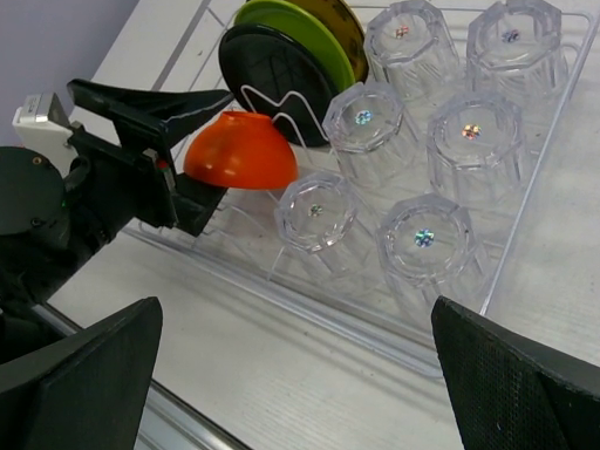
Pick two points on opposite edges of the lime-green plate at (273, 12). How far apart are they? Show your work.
Real size ~ 11.9 cm
Edges: (247, 1), (353, 71)
Size in the image = sqrt((353 - 247)**2 + (71 - 1)**2) = 127 px
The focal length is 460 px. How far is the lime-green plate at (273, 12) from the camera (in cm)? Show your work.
Distance = focal length * real size / size in the image = 460 * 11.9 / 127 = 43.1 cm
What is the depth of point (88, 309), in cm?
58.4
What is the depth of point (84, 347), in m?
0.10
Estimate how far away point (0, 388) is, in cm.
7.6
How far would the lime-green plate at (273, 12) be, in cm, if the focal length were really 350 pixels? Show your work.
Distance = focal length * real size / size in the image = 350 * 11.9 / 127 = 32.8 cm
